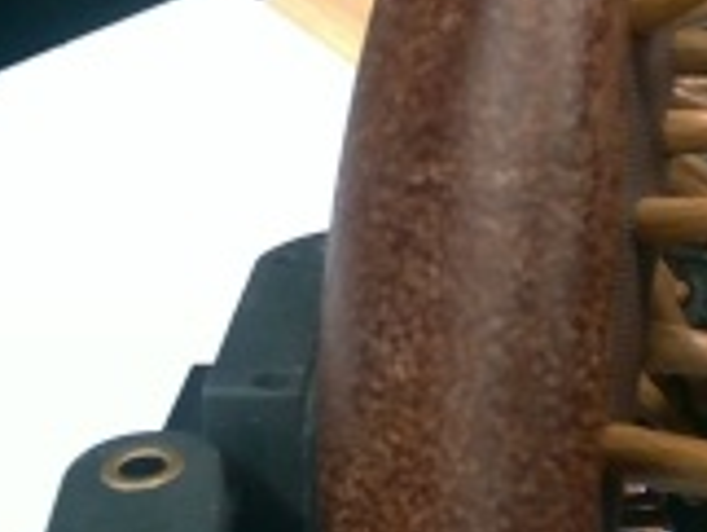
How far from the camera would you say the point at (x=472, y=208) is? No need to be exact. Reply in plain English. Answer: Depth: 6 centimeters.
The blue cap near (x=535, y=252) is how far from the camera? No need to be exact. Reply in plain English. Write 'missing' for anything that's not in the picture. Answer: missing
